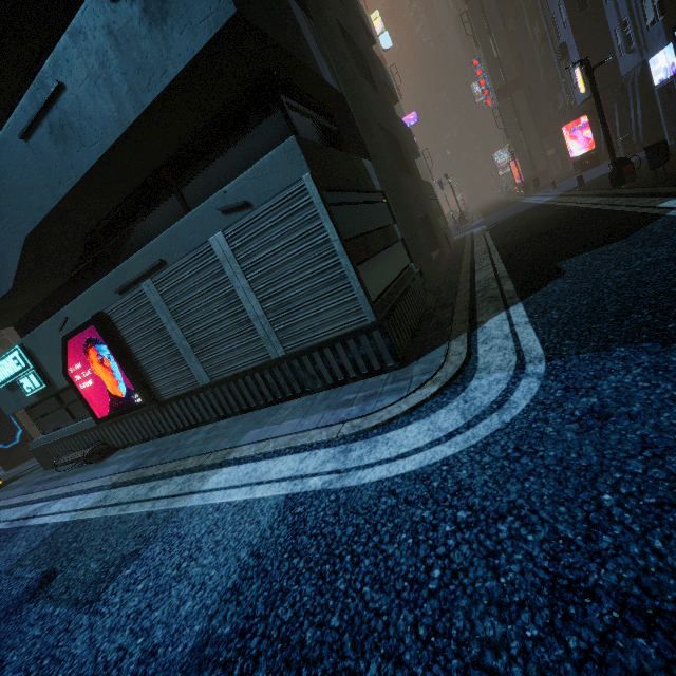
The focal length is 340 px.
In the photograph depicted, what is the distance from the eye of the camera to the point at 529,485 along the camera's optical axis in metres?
2.24

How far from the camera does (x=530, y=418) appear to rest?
283cm

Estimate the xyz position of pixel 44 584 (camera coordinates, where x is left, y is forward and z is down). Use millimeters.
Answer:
(3438, 3965, 2893)

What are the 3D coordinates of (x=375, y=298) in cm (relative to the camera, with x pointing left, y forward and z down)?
(-58, 527, -62)

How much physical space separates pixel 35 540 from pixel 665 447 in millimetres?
8108

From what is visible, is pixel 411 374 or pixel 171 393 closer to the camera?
pixel 411 374

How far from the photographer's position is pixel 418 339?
591 centimetres

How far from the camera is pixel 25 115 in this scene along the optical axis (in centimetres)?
579

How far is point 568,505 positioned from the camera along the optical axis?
1.99 metres

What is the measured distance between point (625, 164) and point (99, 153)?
1457 centimetres

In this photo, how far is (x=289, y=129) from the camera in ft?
18.4

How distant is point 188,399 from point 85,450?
143 inches

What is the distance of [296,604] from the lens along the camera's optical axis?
220cm

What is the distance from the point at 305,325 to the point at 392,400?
190cm

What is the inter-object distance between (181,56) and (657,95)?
72.9ft

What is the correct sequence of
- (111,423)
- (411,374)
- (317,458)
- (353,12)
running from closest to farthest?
(317,458), (411,374), (111,423), (353,12)

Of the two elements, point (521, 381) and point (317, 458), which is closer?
point (521, 381)

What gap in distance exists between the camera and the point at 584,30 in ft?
60.2

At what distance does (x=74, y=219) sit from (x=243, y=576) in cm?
793

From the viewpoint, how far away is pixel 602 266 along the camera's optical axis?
17.4 ft

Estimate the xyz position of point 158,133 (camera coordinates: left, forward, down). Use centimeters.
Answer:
(301, 569, -344)

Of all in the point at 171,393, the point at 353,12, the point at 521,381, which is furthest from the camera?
the point at 353,12

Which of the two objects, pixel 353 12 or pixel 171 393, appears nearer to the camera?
pixel 171 393
